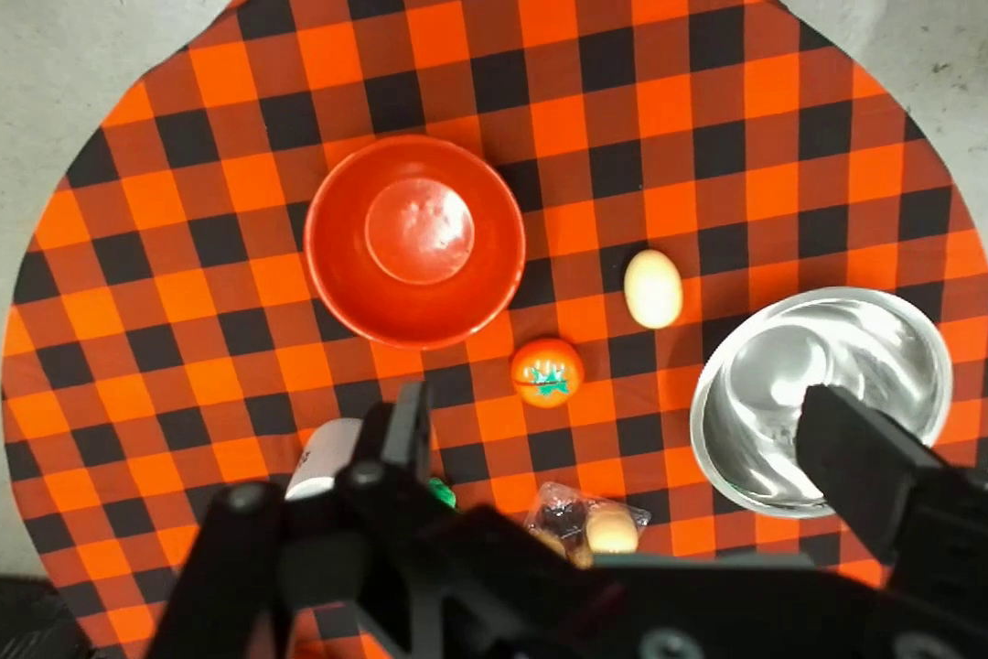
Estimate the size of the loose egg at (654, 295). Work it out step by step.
Actual span ≈ 6.4 cm
Edges: (646, 249), (660, 328)
Span in pixels = √((660 - 646)² + (328 - 249)²) = 80 px
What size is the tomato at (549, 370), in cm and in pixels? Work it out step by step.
Actual span ≈ 5.9 cm
Edges: (515, 388), (579, 356)
Span in pixels = √((579 - 515)² + (388 - 356)²) = 72 px
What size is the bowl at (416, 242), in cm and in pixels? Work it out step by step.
Actual span ≈ 16.4 cm
Edges: (316, 194), (513, 292)
Span in pixels = √((513 - 316)² + (292 - 194)²) = 220 px
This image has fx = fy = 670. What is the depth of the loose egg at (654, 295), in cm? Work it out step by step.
Depth = focal length · actual span / span in pixels = 670 · 6.4 / 80 = 53.6 cm
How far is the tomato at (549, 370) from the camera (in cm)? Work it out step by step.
Depth = focal length · actual span / span in pixels = 670 · 5.9 / 72 = 54.9 cm
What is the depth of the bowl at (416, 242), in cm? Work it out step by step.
Depth = focal length · actual span / span in pixels = 670 · 16.4 / 220 = 49.9 cm
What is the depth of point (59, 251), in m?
0.554
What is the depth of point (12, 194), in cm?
137.5
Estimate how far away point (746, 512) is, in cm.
64.1
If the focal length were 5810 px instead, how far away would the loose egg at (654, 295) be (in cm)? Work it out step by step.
Depth = focal length · actual span / span in pixels = 5810 · 6.4 / 80 = 464.8 cm
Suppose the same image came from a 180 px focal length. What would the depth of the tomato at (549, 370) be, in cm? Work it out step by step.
Depth = focal length · actual span / span in pixels = 180 · 5.9 / 72 = 14.8 cm
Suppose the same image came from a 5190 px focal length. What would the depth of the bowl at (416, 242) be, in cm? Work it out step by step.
Depth = focal length · actual span / span in pixels = 5190 · 16.4 / 220 = 386.9 cm
